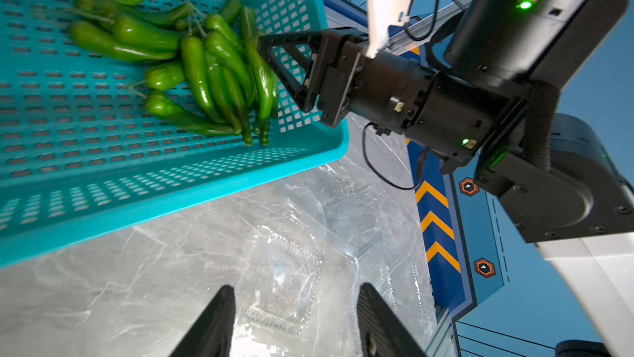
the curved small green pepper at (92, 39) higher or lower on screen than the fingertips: higher
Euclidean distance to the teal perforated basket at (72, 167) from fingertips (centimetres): 22.0
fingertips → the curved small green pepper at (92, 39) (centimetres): 25.0
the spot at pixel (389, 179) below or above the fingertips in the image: above
